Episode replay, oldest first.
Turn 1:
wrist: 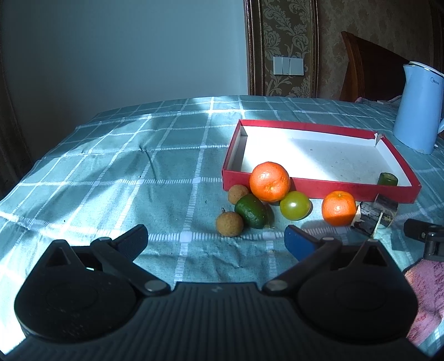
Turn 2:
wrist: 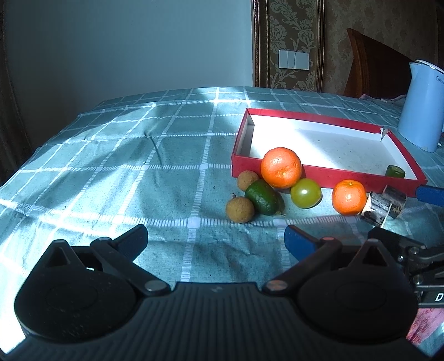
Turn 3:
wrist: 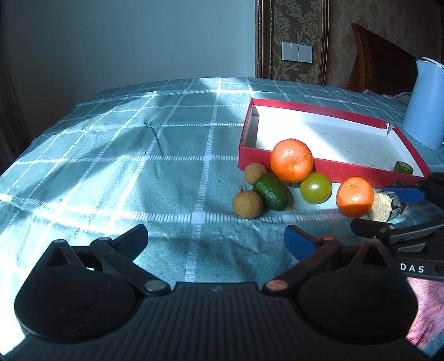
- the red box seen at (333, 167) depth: 21.6 cm
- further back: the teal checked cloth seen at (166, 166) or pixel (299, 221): the teal checked cloth seen at (166, 166)
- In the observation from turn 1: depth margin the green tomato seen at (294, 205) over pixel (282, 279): 15.0 cm
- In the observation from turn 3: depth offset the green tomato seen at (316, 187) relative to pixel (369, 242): 11.6 cm
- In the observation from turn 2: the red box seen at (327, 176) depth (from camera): 22.9 cm
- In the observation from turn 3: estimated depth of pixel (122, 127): 37.0 cm
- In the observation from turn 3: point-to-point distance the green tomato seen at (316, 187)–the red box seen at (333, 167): 4.5 cm
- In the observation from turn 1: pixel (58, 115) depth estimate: 76.9 cm
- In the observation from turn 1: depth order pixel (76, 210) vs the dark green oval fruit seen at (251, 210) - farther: pixel (76, 210)
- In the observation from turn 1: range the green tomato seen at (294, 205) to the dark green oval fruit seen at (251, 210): 4.9 cm
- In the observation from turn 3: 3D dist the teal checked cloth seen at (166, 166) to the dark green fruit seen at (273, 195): 14.6 cm
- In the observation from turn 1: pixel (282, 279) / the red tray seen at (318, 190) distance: 20.5 cm
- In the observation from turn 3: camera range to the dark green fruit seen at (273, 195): 19.2 cm
